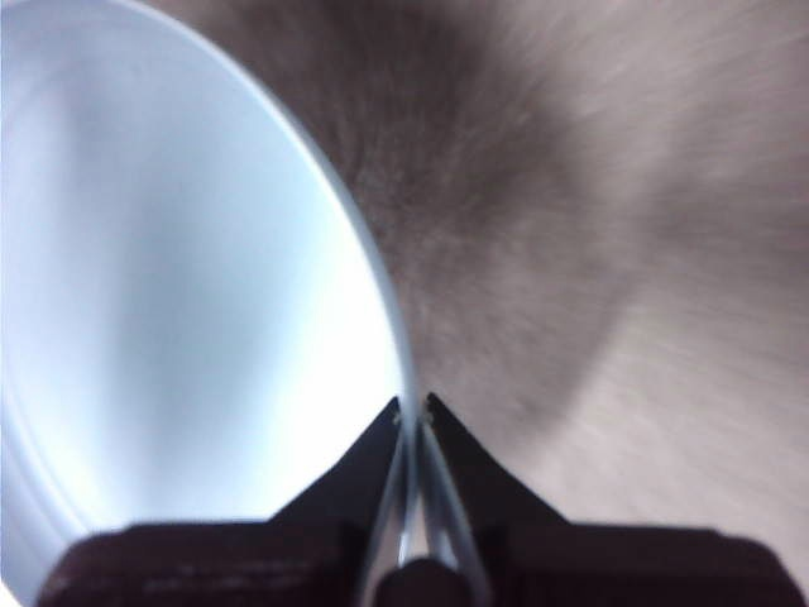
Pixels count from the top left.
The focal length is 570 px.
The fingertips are seven centimetres off the floor.
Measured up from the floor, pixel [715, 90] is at zero centimetres.
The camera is eighteen centimetres above the floor.
